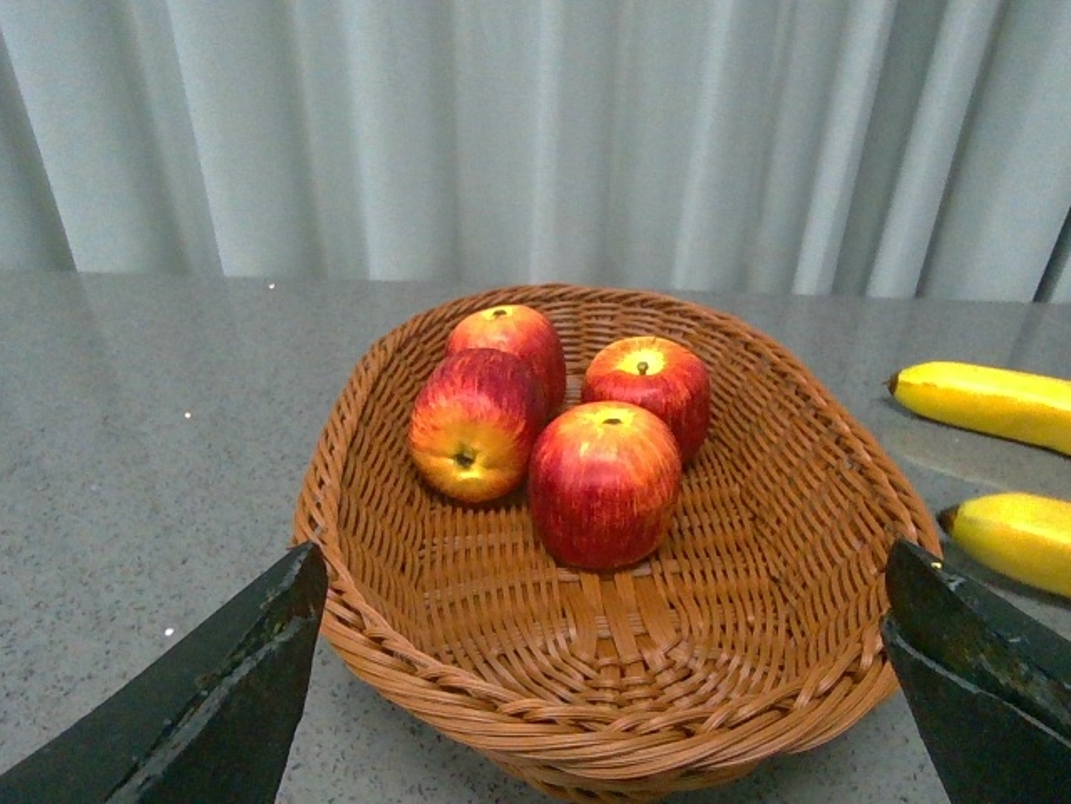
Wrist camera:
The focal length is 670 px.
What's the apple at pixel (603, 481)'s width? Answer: 0.063 m.
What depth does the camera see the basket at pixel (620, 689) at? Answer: 0.244 m.
